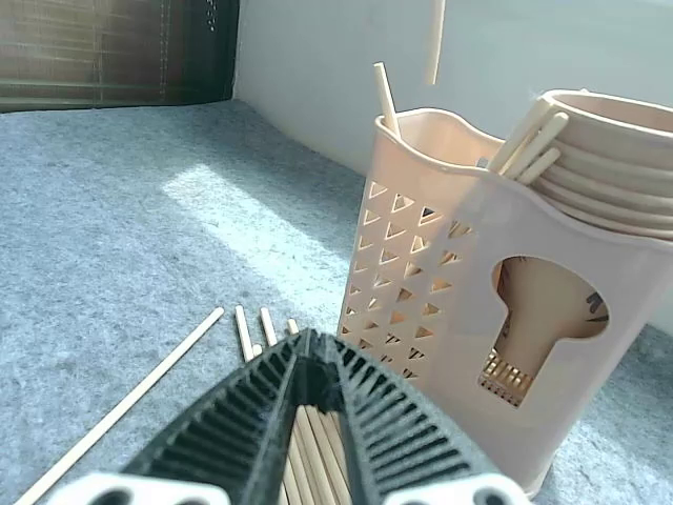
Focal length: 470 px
[INFO] estimated depth of the surface at x=536, y=206: 189 mm.
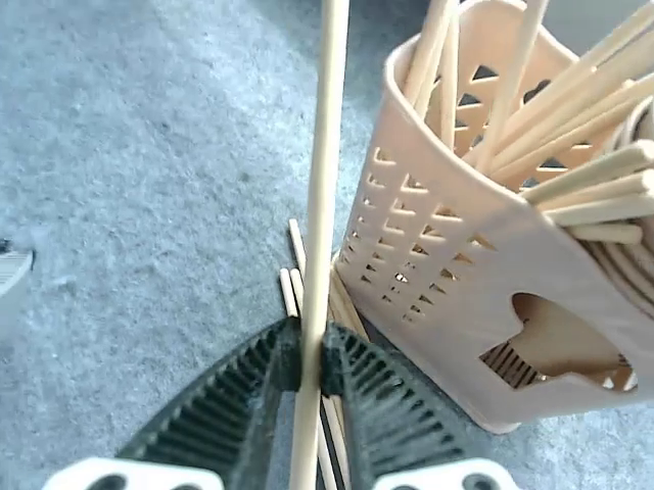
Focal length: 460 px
[INFO] estimated depth of the surface at x=529, y=86: 190 mm.
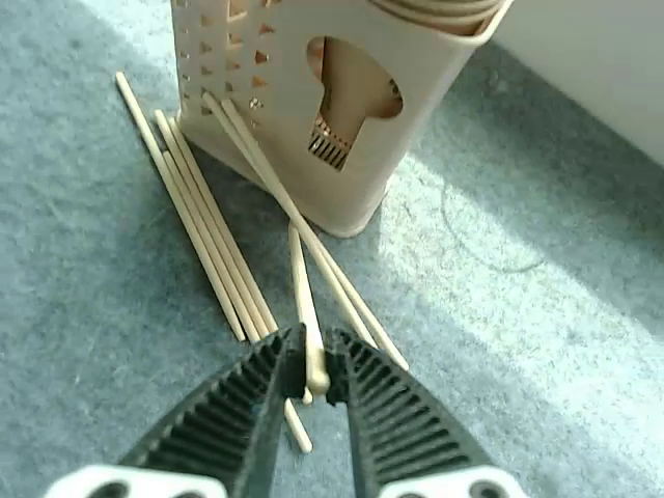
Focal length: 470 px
[INFO] estimated depth of the surface at x=522, y=105: 413 mm.
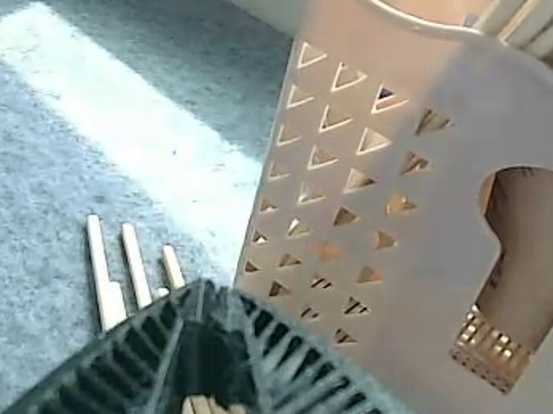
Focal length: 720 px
[INFO] estimated depth of the surface at x=510, y=142: 201 mm.
